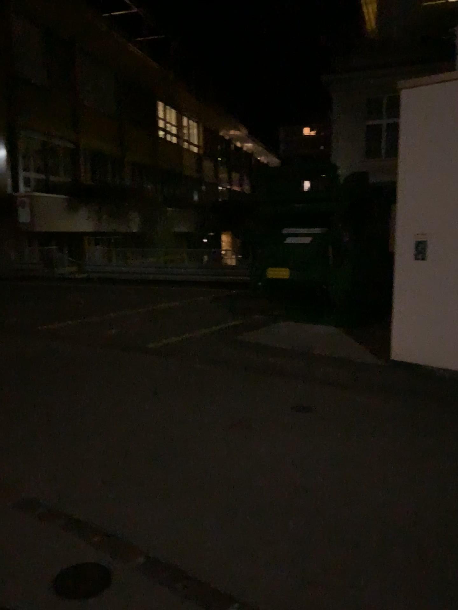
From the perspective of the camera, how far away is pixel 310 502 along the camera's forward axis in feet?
10.2

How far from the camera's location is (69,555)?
8.34 ft

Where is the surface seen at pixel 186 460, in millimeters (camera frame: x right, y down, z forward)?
(-303, 1171, 3684)

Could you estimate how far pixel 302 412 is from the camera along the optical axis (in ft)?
15.6

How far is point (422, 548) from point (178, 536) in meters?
1.29

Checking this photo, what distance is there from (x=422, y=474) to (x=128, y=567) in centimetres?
212

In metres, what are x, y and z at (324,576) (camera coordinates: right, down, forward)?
(0.46, 1.33, 2.44)

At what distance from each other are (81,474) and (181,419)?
122cm

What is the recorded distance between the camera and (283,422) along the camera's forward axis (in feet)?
14.8

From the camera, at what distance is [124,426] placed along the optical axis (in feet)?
14.1

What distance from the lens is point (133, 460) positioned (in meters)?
3.67

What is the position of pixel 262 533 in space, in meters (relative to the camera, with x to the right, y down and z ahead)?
(0.19, 1.28, 2.77)

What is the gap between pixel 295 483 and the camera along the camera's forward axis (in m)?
3.36

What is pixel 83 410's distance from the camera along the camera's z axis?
4.68 m

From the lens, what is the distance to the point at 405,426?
4445 mm
